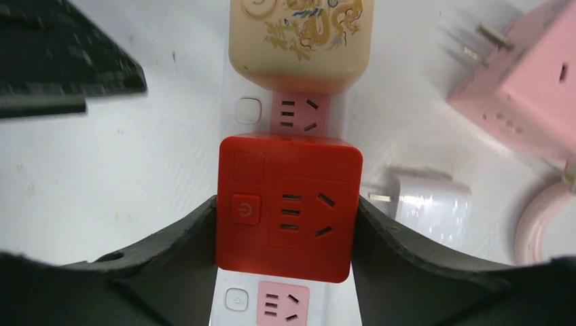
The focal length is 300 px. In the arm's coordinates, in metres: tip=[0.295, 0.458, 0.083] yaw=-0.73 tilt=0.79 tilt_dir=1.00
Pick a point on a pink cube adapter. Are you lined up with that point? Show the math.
Pink cube adapter: at (523, 102)
Going straight down, the gripper lands at: (286, 196)
Gap right in the picture ≈ 0.107 m
Gap up in the picture ≈ 0.046 m
Picture right, in the arm's axes = (cos(yaw), sin(yaw)) = (cos(-0.73), sin(-0.73)) = (0.745, -0.667)
Picture up, in the arm's axes = (-sin(yaw), cos(yaw)) = (0.667, 0.745)
Move = gap right * picture right + gap up * picture up = 0.107 * (0.745, -0.667) + 0.046 * (0.667, 0.745) = (0.110, -0.037) m
Target = tip + move = (0.295, 0.458) + (0.110, -0.037) = (0.405, 0.421) m
Distance to move = sqrt(0.110^2 + (-0.037)^2) = 0.116 m
Lined up (within 0.02 m)? 0.116 >= 0.02, so no
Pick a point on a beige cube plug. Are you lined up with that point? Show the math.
Beige cube plug: at (299, 41)
Going straight down, the gripper lands at: (286, 196)
Gap right in the picture ≈ 0.010 m
Gap up in the picture ≈ 0.067 m
Picture right, in the arm's axes = (cos(yaw), sin(yaw)) = (cos(-0.73), sin(-0.73)) = (0.745, -0.667)
Picture up, in the arm's axes = (-sin(yaw), cos(yaw)) = (0.667, 0.745)
Move = gap right * picture right + gap up * picture up = 0.010 * (0.745, -0.667) + 0.067 * (0.667, 0.745) = (0.052, 0.043) m
Target = tip + move = (0.295, 0.458) + (0.052, 0.043) = (0.347, 0.501) m
Distance to move = sqrt(0.052^2 + 0.043^2) = 0.067 m
Lined up (within 0.02 m)? 0.067 >= 0.02, so no
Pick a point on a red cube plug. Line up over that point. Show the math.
Red cube plug: at (288, 204)
Going straight down, the gripper lands at: (286, 196)
Gap right in the picture ≈ 0.005 m
Gap up in the picture ≈ 0.003 m
Picture right, in the arm's axes = (cos(yaw), sin(yaw)) = (cos(-0.73), sin(-0.73)) = (0.745, -0.667)
Picture up, in the arm's axes = (-sin(yaw), cos(yaw)) = (0.667, 0.745)
Move = gap right * picture right + gap up * picture up = 0.005 * (0.745, -0.667) + 0.003 * (0.667, 0.745) = (0.006, -0.001) m
Target = tip + move = (0.295, 0.458) + (0.006, -0.001) = (0.301, 0.457) m
Distance to move = sqrt(0.006^2 + (-0.001)^2) = 0.006 m
Lined up before moving (within 0.02 m)? 0.006 < 0.02, so yes
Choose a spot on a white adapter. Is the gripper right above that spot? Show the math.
White adapter: at (424, 204)
Going straight down, the gripper lands at: (286, 196)
Gap right in the picture ≈ 0.077 m
Gap up in the picture ≈ -0.011 m
Picture right, in the arm's axes = (cos(yaw), sin(yaw)) = (cos(-0.73), sin(-0.73)) = (0.745, -0.667)
Picture up, in the arm's axes = (-sin(yaw), cos(yaw)) = (0.667, 0.745)
Move = gap right * picture right + gap up * picture up = 0.077 * (0.745, -0.667) + (-0.011) * (0.667, 0.745) = (0.050, -0.060) m
Target = tip + move = (0.295, 0.458) + (0.050, -0.060) = (0.345, 0.398) m
Distance to move = sqrt(0.050^2 + (-0.060)^2) = 0.078 m
Lined up (within 0.02 m)? 0.078 >= 0.02, so no
